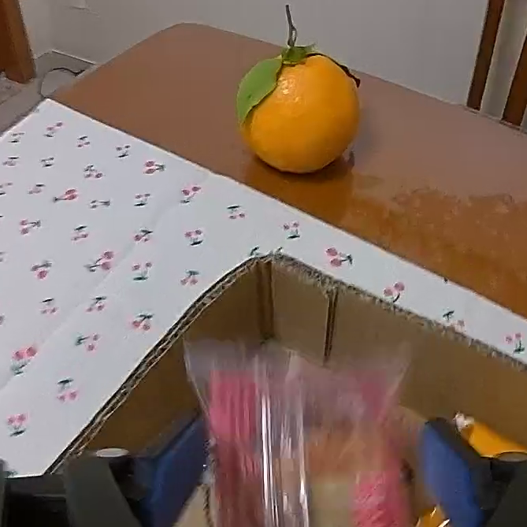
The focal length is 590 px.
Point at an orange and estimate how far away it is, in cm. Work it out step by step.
Position in the image: (302, 128)
Endpoints: (273, 165), (342, 68)
Apparent size = sqrt((342 - 273)^2 + (165 - 68)^2) = 119 px
Real size ≈ 7.8 cm
Depth = focal length * real size / apparent size = 590 * 7.8 / 119 = 38.7 cm
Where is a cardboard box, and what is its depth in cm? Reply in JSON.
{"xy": [272, 298], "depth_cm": 26.8}
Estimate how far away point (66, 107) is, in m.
0.437
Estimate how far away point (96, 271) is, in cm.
33.3
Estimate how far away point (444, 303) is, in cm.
33.0
